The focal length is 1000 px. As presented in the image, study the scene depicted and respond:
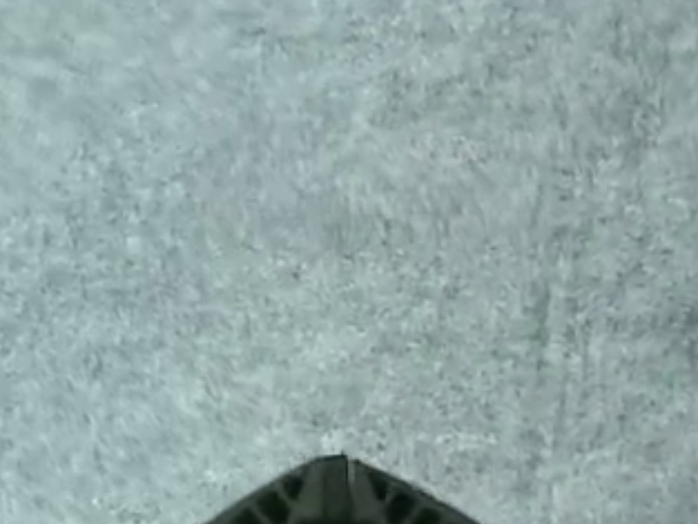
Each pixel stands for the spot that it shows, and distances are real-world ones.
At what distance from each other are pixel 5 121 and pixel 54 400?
3.99 inches

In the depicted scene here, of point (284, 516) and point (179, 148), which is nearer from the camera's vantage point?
point (284, 516)

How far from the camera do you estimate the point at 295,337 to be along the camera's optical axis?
30.3cm

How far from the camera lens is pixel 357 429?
0.949ft

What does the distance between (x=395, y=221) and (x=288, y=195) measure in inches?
1.44

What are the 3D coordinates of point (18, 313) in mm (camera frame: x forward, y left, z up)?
(338, 108, -17)

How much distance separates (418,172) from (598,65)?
0.200 feet

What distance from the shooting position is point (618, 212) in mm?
281

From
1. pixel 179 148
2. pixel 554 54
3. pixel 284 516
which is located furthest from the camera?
pixel 179 148

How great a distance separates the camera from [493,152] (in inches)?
11.68

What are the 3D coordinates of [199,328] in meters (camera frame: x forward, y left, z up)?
(0.314, 0.046, -0.021)

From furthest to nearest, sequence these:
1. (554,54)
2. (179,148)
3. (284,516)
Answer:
(179,148) → (554,54) → (284,516)

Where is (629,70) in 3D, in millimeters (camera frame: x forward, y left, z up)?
(289, -81, 55)

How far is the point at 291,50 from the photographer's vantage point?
329 millimetres

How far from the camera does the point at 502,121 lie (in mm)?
298

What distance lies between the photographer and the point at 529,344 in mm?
279

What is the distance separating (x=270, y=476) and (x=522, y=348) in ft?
0.271

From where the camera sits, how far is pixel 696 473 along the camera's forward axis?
256 millimetres

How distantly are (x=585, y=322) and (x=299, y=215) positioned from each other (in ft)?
0.308

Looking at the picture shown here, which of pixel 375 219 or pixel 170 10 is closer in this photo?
pixel 375 219

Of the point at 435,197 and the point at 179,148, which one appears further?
the point at 179,148

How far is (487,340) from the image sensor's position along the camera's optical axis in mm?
283
